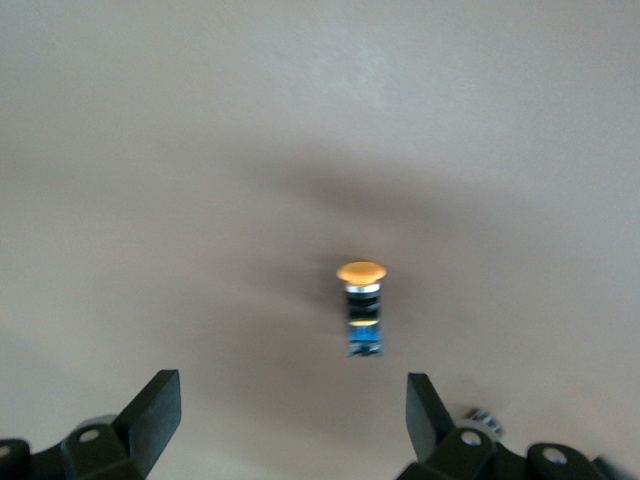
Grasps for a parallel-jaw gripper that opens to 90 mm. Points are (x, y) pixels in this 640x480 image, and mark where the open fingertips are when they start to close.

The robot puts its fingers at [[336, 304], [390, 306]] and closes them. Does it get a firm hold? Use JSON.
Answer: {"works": true}

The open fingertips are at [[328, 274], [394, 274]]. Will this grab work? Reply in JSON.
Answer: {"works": true}

